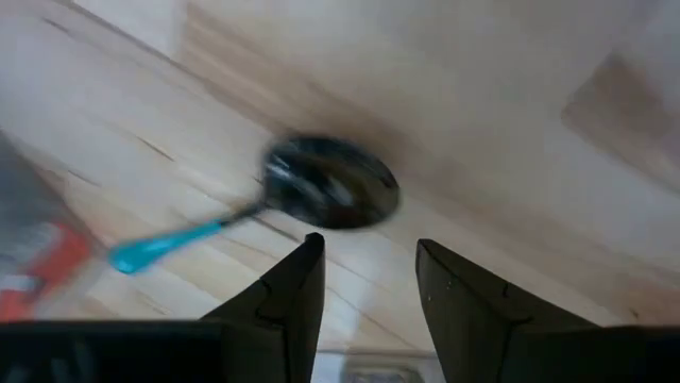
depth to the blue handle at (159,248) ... 7.5 in
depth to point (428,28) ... 3.7 in
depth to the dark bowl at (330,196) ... 4.3 in
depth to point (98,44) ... 5.1 in
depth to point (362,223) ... 4.6 in
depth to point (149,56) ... 5.0 in
